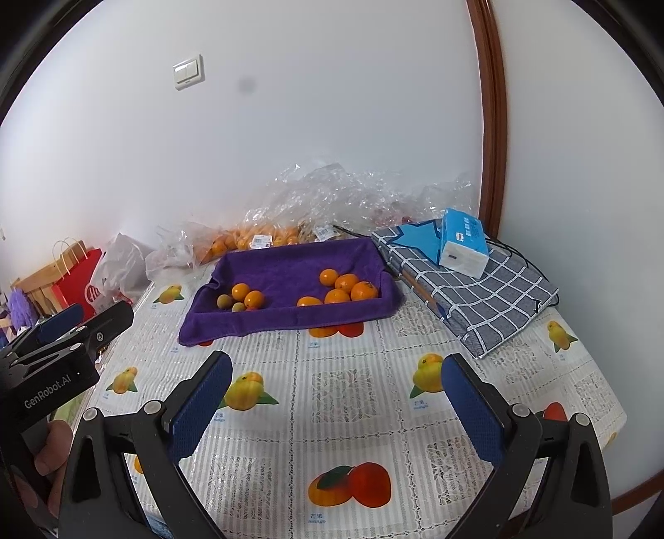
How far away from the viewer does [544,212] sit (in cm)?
44.3

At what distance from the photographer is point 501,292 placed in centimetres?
37.6

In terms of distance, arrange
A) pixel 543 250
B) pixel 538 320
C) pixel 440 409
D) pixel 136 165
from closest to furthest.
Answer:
pixel 440 409 < pixel 538 320 < pixel 543 250 < pixel 136 165

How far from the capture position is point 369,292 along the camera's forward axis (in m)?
0.386

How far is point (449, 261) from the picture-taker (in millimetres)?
427

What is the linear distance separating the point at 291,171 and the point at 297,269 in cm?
27.4

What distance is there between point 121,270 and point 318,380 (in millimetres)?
663

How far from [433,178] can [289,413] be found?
0.653m

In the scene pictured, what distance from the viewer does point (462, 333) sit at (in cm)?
32.1

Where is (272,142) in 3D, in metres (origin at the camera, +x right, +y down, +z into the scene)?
(-0.163, -0.351, 0.557)

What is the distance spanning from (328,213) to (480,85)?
57.9 centimetres

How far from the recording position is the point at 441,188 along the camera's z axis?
2.066ft

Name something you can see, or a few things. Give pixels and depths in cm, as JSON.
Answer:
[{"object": "folded checked cloth", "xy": [490, 299], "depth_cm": 37.2}, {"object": "blue tissue pack", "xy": [463, 243], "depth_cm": 40.2}]

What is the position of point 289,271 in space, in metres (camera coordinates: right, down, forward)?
(-0.097, -0.023, 0.513)

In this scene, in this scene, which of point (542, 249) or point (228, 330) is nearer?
point (228, 330)

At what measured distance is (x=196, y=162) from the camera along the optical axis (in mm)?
559

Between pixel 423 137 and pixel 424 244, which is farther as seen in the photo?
pixel 423 137

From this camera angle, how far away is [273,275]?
506 mm
